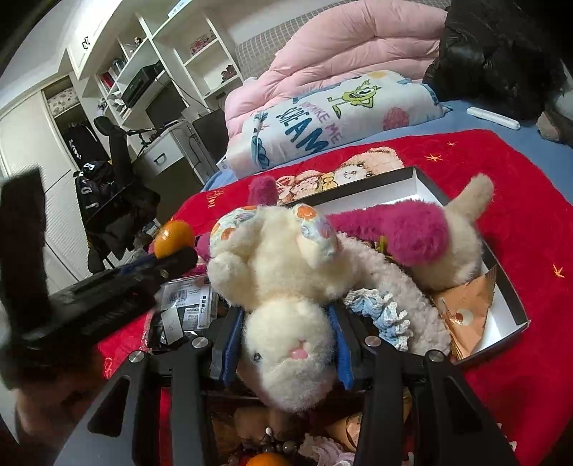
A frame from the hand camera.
<question>How far back from the lens is the spot at pixel column 186, row 340?
(A) 27.5 centimetres
(B) 7.7 centimetres
(C) 14.5 centimetres</question>
<answer>(C) 14.5 centimetres</answer>
<question>Tell me if the spot at pixel column 444, row 175 is farther away than the spot at pixel column 354, row 306.
(A) No
(B) Yes</question>
<answer>(B) Yes</answer>
<question>Could you figure out which of the spot at pixel column 248, row 402 and the spot at pixel column 222, row 182 is farther away?
(A) the spot at pixel column 222, row 182
(B) the spot at pixel column 248, row 402</question>
<answer>(A) the spot at pixel column 222, row 182</answer>
<question>Is the spot at pixel column 409, row 288 less than 6 centimetres away from where the picture was taken?
(A) Yes
(B) No</question>
<answer>(B) No</answer>
<question>Find the distance between the spot at pixel column 273, row 311 and the camera.
(A) 28.7 centimetres
(B) 8.7 centimetres
(C) 4.8 centimetres
(D) 15.8 centimetres</question>
<answer>(B) 8.7 centimetres</answer>
<question>How far would I have to move to get from the spot at pixel column 409, row 288 to the spot at pixel column 186, row 340 in a straight line?
(A) 15.8 centimetres
(B) 25.0 centimetres</question>
<answer>(A) 15.8 centimetres</answer>
